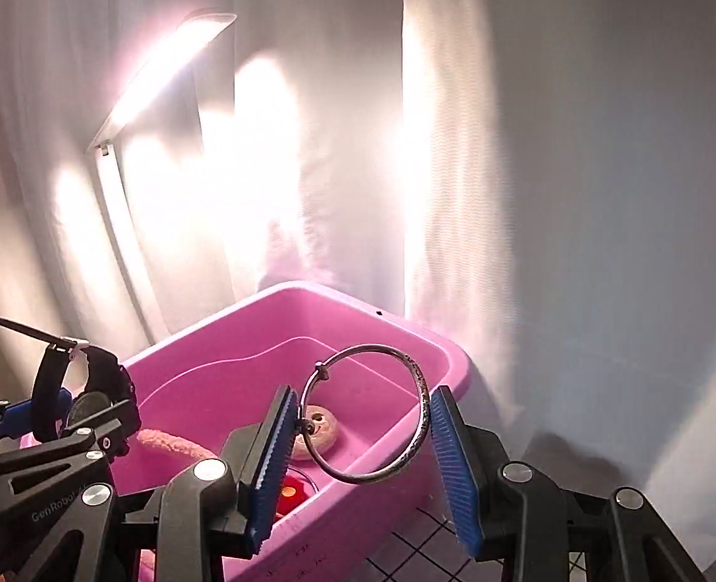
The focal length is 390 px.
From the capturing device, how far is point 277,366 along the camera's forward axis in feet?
1.441

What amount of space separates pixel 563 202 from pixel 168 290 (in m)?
0.540

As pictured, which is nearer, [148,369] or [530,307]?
[530,307]

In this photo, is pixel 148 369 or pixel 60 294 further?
pixel 60 294

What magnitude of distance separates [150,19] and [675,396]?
2.174 ft

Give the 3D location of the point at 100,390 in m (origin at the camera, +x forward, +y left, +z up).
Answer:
(0.174, 0.142, -0.053)

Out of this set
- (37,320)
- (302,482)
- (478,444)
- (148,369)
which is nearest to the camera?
(478,444)

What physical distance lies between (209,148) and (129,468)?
14.98 inches

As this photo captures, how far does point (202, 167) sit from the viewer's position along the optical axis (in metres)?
0.529

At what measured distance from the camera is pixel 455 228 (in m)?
0.230

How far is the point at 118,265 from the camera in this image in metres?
0.501

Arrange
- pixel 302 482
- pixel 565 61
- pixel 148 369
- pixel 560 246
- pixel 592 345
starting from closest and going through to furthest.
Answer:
pixel 565 61
pixel 560 246
pixel 592 345
pixel 148 369
pixel 302 482

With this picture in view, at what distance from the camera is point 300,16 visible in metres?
0.273

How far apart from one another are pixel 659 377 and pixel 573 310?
90 millimetres

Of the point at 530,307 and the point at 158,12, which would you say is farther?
the point at 158,12

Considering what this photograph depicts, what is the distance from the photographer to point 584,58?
0.486 feet

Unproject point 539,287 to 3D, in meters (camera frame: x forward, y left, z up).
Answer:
(0.206, -0.104, 0.003)

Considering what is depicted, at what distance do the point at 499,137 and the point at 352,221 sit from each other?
212 mm

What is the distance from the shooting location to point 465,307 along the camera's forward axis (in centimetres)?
25.7

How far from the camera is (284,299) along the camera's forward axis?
0.422 meters

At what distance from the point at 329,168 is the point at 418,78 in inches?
6.05

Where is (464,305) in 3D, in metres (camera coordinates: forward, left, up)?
(0.258, -0.072, -0.010)

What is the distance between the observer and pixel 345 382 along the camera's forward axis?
1.380 ft
